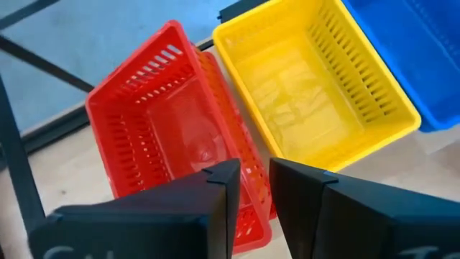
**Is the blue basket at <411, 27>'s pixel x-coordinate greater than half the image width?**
yes

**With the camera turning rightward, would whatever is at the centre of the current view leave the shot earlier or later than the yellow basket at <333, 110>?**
earlier

